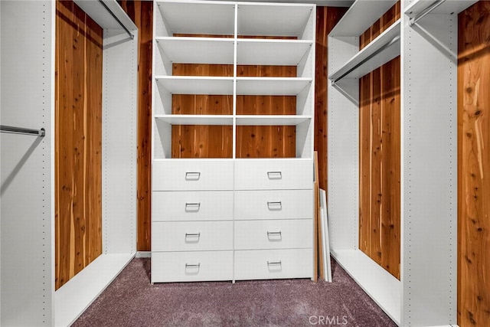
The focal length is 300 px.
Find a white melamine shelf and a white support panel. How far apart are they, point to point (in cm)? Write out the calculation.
White melamine shelf: pixel (197, 50), depth ~ 227.9 cm
White support panel: pixel (119, 142), depth ~ 252.6 cm
Gap in the image plane ~ 99.4 cm
Depth gap = 252.6 - 227.9 = 24.7 cm
Total distance = sqrt(gap in the image plane**2 + depth gap**2) = sqrt(99.4**2 + 24.7**2) = 102.4 cm
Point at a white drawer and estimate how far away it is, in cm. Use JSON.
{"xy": [191, 266], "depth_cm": 213.5}
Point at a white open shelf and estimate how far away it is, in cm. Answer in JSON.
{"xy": [196, 84], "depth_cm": 229.3}
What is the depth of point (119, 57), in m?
2.510
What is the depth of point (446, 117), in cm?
165.2
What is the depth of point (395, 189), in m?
2.137
